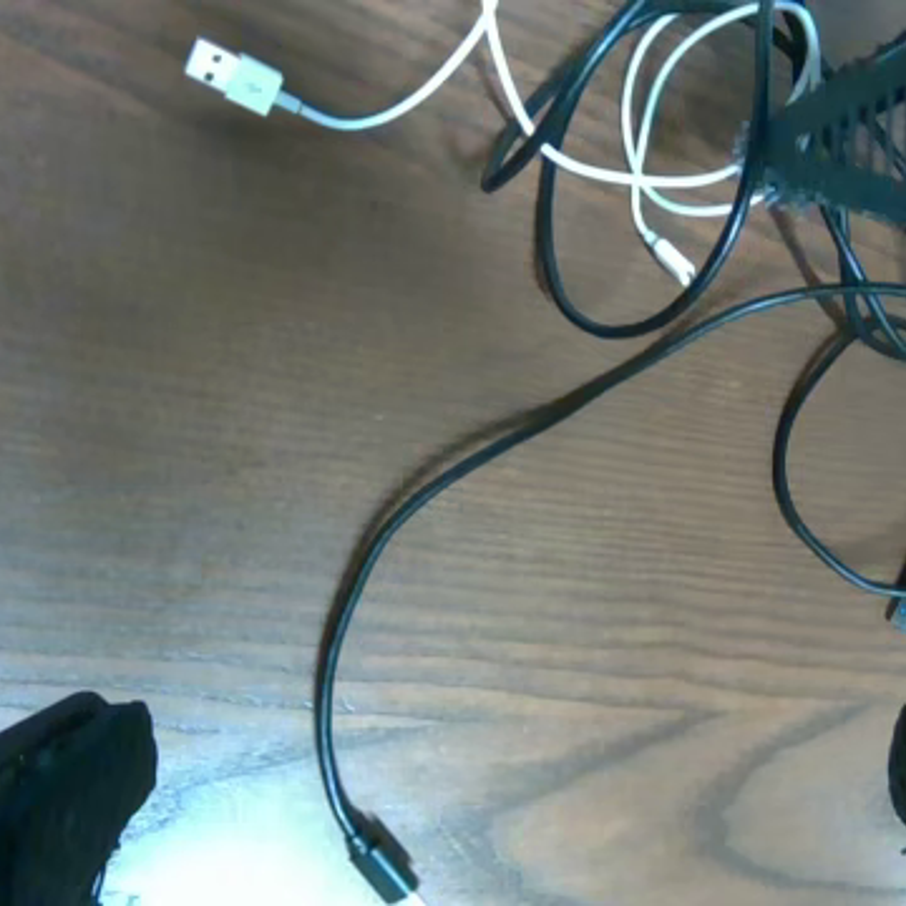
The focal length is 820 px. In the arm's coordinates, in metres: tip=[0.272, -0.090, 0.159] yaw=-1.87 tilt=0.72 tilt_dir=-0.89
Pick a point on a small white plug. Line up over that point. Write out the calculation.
Small white plug: at (235, 74)
Where the gripper would land: (276, 628)
Gap right in the image ≈ -0.022 m
Gap up in the image ≈ 0.168 m
Image right, in the arm's axes = (cos(yaw), sin(yaw)) = (cos(-1.87), sin(-1.87)) = (-0.295, -0.956)
Image up, in the arm's axes = (-sin(yaw), cos(yaw)) = (0.956, -0.295)
Move = gap right × image right + gap up × image up = -0.022 × (-0.295, -0.956) + 0.168 × (0.956, -0.295) = (0.167, -0.029) m
New position = tip + move = (0.272, -0.090) + (0.167, -0.029) = (0.439, -0.119) m
Length of the move = √(0.167² + (-0.029)²) = 0.169 m
Lined up before moving (within 0.02 m)? 0.169 ≥ 0.02, so no
